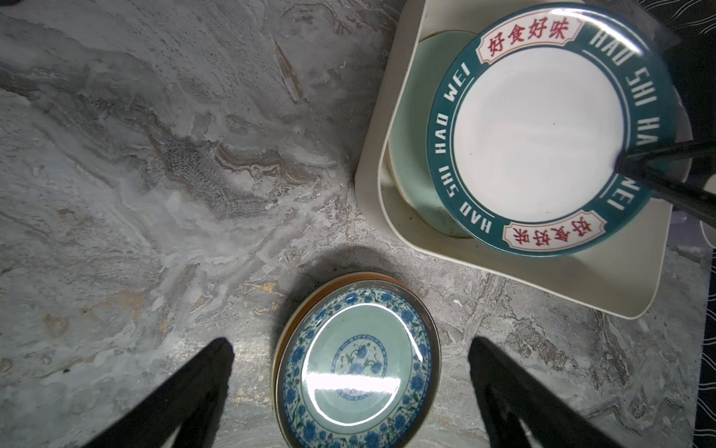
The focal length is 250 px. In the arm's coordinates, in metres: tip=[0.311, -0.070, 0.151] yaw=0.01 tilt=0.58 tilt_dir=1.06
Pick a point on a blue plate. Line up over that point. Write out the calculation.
Blue plate: at (359, 365)
Where the gripper would land: (301, 274)
Gap right in the picture ≈ 0.047 m
Gap up in the picture ≈ -0.072 m
Picture right, in the arm's axes = (cos(yaw), sin(yaw)) = (cos(0.01), sin(0.01)) = (1.000, 0.010)
Picture up, in the arm's axes = (-sin(yaw), cos(yaw)) = (-0.010, 1.000)
Move = gap right · picture right + gap up · picture up = 0.047 · (1.000, 0.010) + (-0.072) · (-0.010, 1.000) = (0.048, -0.072) m
Goal = tip + move = (0.311, -0.070) + (0.048, -0.072) = (0.359, -0.142) m
Distance to move = √(0.048² + (-0.072)²) = 0.087 m
Already lined up (within 0.02 m)? 0.087 ≥ 0.02, so no
